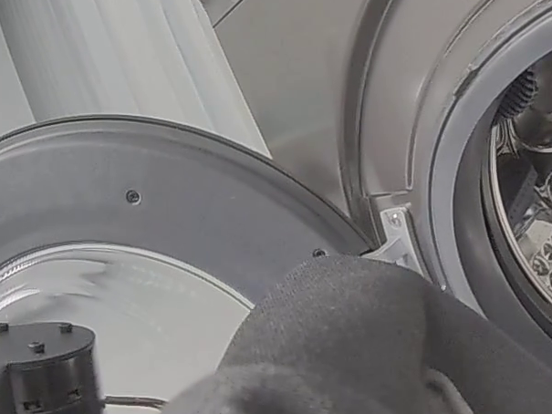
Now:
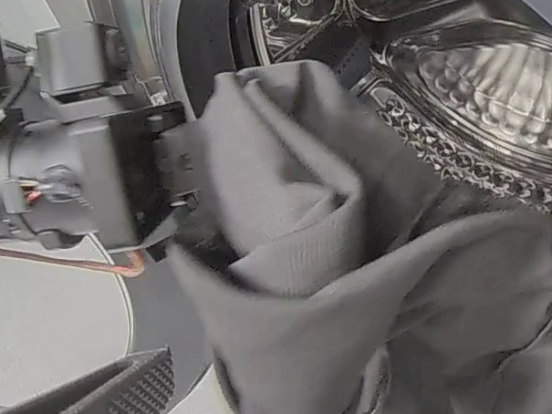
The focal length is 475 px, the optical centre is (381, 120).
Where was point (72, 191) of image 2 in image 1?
moved
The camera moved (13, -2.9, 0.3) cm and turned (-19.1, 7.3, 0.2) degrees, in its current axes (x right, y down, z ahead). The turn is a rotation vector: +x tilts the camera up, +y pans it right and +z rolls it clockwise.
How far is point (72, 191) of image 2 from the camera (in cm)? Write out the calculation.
In image 1: it moved, so can't triangulate
Estimated depth ≈ 17.6 cm
